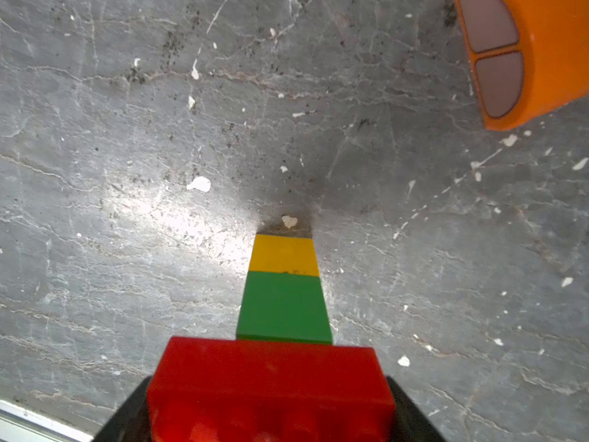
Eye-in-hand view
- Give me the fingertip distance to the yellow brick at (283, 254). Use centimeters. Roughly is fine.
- 6 centimeters
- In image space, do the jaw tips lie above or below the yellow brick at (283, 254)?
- below
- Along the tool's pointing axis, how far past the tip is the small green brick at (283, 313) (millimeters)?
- 22 millimeters
